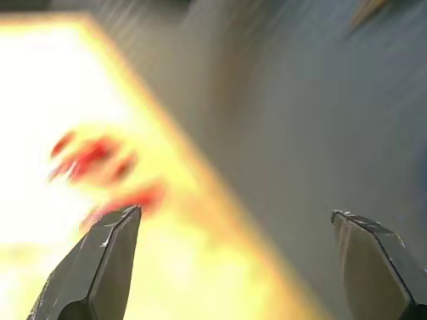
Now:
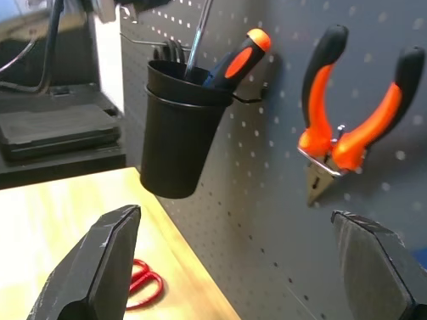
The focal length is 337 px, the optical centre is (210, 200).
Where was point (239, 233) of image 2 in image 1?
[227, 99]
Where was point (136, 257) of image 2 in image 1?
[89, 137]
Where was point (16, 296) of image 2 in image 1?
out of view
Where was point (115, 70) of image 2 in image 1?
out of view
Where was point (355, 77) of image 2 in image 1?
out of view
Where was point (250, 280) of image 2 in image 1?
[236, 158]
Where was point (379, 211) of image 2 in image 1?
out of view
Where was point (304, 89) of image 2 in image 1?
out of view
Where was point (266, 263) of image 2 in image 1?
[263, 132]
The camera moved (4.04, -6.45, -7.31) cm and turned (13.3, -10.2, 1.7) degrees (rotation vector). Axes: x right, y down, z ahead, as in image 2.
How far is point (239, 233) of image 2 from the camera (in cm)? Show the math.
In image 1: (227, 99)
Lens distortion: small
With the camera's turn undone = (227, 99) rotated by (-13.3, 10.2, -1.7) degrees = (285, 178)
Parallax in y = 178 - 233 = -55 px
Pixels from centre = 178 - 200 = -22 px
Depth = (focal length × move down - pixels from centre × move ahead) / parallax = (337 × (-6.45) - (-22) × (-7.31)) / (-55) = (-2173.65 - 160.82) / (-55) = -2334.47 / (-55) = 42.4 cm
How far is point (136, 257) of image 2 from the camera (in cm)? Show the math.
In image 1: (89, 137)
Lens distortion: small
With the camera's turn undone = (89, 137) rotated by (-13.3, 10.2, -1.7) degrees = (154, 220)
Parallax in y = 220 - 257 = -37 px
Pixels from centre = 220 - 200 = 20 px
Depth = (focal length × move down - pixels from centre × move ahead) / parallax = (337 × (-6.45) - 20 × (-7.31)) / (-37) = (-2173.65 - (-146.2)) / (-37) = -2027.45 / (-37) = 54.8 cm
